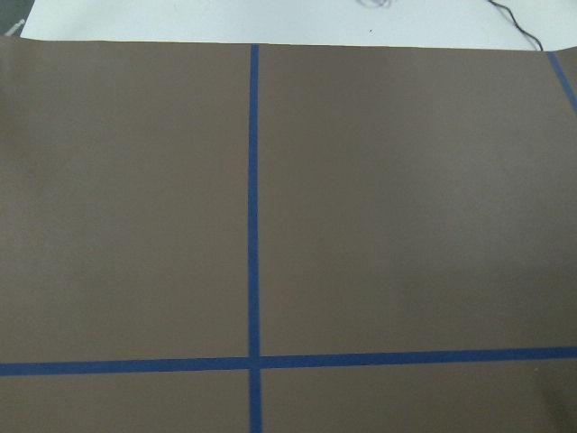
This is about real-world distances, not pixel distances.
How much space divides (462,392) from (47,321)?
0.370 m

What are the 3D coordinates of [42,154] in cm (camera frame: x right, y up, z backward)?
(-27.5, 7.2, -46.8)

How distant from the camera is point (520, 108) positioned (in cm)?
47.4

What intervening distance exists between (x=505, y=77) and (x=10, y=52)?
623 mm

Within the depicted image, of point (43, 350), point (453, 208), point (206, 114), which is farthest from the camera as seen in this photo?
point (206, 114)

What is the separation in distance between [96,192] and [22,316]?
0.138 meters

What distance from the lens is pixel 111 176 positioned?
452 millimetres

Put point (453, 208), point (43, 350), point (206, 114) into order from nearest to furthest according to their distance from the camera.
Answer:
1. point (43, 350)
2. point (453, 208)
3. point (206, 114)

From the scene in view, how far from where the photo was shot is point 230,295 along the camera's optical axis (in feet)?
1.273

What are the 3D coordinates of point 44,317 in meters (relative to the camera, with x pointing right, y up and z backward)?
(-0.225, -0.091, -0.385)

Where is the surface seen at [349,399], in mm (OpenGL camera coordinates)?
(50, -148, -344)

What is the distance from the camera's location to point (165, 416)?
344 mm

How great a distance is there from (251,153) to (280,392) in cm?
24.4

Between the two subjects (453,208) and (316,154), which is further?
(316,154)

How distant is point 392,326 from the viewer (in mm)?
370

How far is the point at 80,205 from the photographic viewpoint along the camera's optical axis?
437 mm

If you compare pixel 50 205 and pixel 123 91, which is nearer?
pixel 50 205

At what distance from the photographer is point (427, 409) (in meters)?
0.339

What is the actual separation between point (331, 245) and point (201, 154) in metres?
0.176

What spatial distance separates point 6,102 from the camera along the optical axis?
0.505 m

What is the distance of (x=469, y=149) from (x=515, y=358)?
217 millimetres

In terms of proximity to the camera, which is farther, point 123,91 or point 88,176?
point 123,91

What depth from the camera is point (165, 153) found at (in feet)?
1.518
